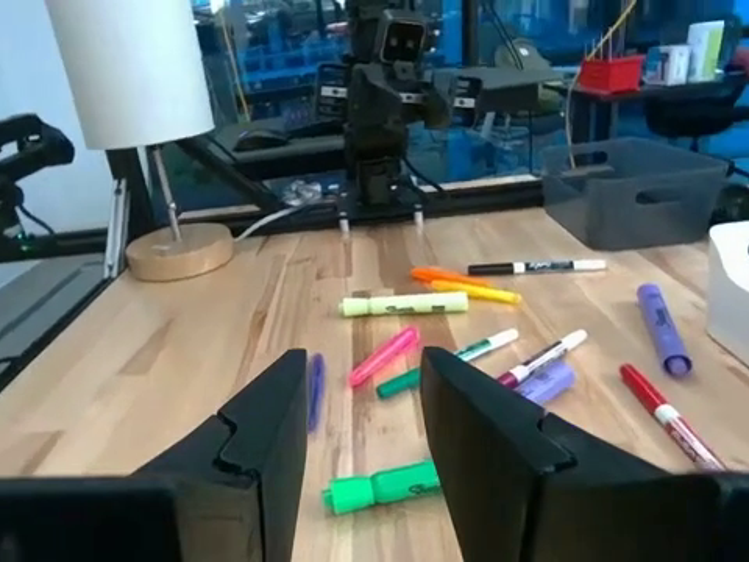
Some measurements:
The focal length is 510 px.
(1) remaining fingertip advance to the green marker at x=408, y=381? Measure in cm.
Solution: The green marker at x=408, y=381: 23.2 cm.
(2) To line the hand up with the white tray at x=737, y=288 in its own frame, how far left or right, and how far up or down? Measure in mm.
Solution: The in-plane displacement from the gripper axis to the white tray at x=737, y=288 amounts to 266 mm to the right and 66 mm down.
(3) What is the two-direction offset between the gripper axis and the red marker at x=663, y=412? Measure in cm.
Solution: Aligning the claw with the red marker at x=663, y=412 in the gripper's own frame takes 20.3 cm to the right and 13.1 cm down.
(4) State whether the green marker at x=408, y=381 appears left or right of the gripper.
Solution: The answer is right.
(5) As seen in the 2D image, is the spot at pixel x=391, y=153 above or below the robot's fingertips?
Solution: In the 2D image, the spot at pixel x=391, y=153 is above the robot's fingertips.
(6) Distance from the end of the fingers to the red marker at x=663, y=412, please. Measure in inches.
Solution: It measures 11.6 in.
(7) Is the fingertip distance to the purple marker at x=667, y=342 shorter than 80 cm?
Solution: yes
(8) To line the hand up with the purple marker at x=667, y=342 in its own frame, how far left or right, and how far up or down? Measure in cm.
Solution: Shift 24.3 cm to the right and 11.6 cm down.
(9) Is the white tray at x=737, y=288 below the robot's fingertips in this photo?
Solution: No.
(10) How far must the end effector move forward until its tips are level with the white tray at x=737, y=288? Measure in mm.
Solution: 216 mm forward.
